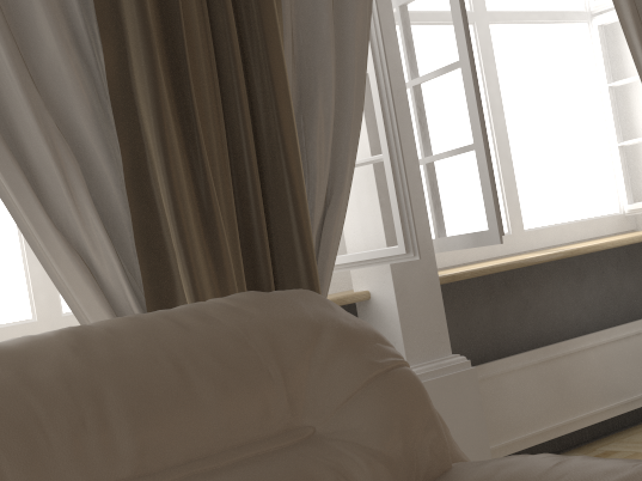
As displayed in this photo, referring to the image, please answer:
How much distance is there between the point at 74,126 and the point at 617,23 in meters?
3.22

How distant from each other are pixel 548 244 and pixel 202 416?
316 centimetres

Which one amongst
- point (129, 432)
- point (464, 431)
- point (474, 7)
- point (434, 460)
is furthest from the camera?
point (474, 7)

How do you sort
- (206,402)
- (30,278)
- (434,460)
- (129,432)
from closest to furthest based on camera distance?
(129,432) < (206,402) < (434,460) < (30,278)

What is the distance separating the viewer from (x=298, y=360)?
1762 mm

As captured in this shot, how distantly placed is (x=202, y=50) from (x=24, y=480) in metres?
1.37

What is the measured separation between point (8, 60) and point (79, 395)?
100 cm

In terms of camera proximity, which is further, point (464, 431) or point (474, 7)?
point (474, 7)

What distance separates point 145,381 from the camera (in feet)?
5.24

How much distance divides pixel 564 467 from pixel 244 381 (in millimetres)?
510

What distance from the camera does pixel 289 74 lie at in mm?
2732

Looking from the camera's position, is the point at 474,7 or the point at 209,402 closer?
the point at 209,402

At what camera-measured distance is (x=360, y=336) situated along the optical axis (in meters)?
1.85

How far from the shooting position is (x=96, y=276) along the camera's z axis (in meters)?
2.39

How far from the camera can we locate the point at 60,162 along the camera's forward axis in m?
2.32

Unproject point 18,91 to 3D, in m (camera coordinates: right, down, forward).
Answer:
(-0.65, -0.32, 2.27)

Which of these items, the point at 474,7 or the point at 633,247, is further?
the point at 633,247

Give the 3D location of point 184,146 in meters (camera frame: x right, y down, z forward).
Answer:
(-0.31, -0.22, 2.44)

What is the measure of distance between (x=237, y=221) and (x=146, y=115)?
14.8 inches

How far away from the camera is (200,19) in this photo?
8.39 feet

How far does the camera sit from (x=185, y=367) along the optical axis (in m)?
1.65

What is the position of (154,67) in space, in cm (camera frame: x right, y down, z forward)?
(-37, -38, 235)

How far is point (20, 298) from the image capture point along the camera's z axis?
318 cm
